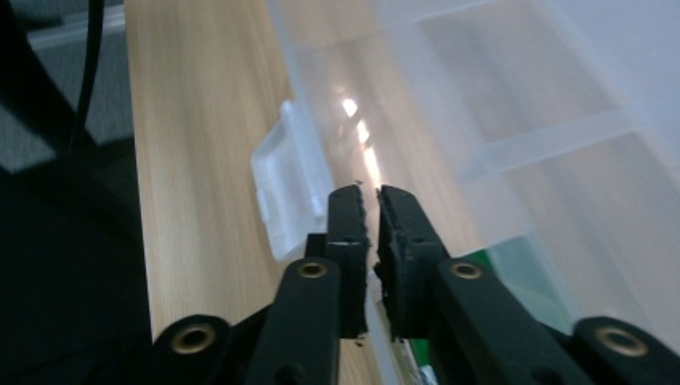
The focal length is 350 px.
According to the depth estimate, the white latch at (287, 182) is 7.6 inches from the camera.
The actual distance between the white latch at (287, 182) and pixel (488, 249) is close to 5.9 inches.
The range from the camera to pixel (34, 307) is 9.3 inches.
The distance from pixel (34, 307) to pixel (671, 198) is 18.1 inches.
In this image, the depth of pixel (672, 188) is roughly 10.2 inches.
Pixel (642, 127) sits 11.1 inches from the camera.
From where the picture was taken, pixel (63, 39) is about 50.8 inches away.
